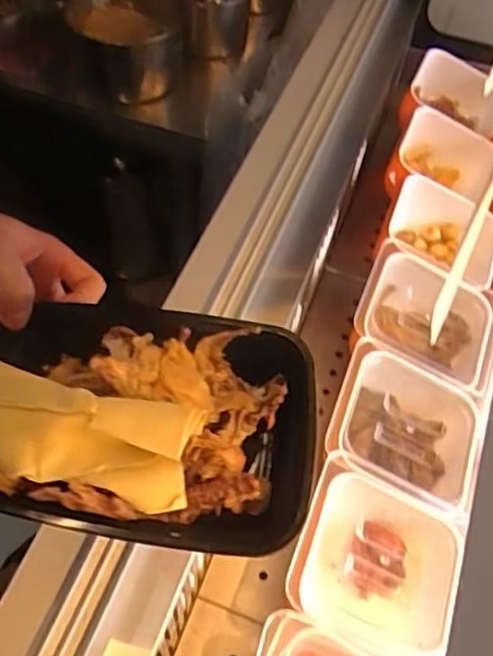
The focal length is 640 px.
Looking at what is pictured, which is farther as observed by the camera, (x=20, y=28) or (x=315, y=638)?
(x=20, y=28)

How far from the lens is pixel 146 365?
0.384 meters

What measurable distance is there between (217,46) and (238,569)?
909 mm

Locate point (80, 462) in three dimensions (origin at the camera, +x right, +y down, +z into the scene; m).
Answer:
(-0.090, 0.073, 0.342)

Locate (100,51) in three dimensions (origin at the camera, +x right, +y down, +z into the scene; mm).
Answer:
(-226, -429, 978)

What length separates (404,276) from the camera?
852mm

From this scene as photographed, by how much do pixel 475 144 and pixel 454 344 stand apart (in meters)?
0.423

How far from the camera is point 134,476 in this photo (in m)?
0.343

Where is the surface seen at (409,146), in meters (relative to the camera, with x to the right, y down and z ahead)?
(0.277, -0.308, 1.094)

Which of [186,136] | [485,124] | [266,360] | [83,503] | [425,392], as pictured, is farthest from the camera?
[485,124]

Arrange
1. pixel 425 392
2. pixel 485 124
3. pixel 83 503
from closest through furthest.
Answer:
pixel 83 503, pixel 425 392, pixel 485 124

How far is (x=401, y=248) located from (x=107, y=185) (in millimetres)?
744

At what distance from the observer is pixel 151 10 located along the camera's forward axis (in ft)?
3.362

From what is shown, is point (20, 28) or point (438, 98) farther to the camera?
point (438, 98)

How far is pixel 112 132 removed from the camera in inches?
43.43

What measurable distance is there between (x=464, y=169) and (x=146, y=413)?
0.902 metres

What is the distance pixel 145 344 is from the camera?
1.307 ft

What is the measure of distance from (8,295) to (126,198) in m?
1.010

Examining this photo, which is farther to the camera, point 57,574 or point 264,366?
point 57,574

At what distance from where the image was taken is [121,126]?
3.531 feet

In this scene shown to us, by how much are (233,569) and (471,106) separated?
96.1 centimetres

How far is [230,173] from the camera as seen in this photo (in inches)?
38.28

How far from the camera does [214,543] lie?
0.343m
